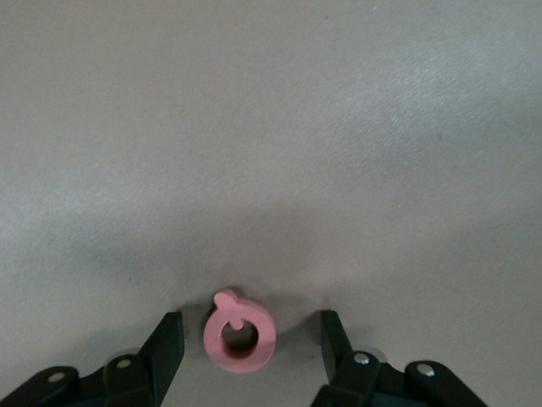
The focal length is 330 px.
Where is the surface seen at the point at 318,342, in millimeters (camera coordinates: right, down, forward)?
(22, 65, 154)

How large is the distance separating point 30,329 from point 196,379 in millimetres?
86

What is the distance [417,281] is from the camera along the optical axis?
0.491 feet

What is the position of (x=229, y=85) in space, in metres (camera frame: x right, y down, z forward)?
(-0.020, -0.053, 0.146)

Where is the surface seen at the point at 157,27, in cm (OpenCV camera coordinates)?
(-5.2, -7.9, 14.4)

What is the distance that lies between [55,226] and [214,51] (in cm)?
11.1

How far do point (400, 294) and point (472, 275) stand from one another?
3.3 cm

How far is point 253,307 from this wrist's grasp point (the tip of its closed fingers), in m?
0.02

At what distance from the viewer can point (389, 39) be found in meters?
0.14

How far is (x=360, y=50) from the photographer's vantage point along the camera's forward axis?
0.14 m

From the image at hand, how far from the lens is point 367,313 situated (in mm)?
152

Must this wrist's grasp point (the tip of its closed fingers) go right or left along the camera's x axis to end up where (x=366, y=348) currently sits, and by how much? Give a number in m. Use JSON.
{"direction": "right", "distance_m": 0.055}

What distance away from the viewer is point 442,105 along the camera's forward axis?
0.14 meters

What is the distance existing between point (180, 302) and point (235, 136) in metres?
0.08

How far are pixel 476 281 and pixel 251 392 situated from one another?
11.8 centimetres

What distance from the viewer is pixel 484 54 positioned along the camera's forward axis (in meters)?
0.14

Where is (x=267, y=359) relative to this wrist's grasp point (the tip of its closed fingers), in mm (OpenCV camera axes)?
(8, 11, -14)

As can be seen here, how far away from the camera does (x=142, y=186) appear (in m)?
0.15

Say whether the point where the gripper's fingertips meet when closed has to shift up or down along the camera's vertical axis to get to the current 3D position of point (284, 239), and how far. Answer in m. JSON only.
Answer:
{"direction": "up", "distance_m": 0.044}

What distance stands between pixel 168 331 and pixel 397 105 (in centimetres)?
13.7

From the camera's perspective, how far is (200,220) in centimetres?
15.2

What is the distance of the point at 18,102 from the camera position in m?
0.15
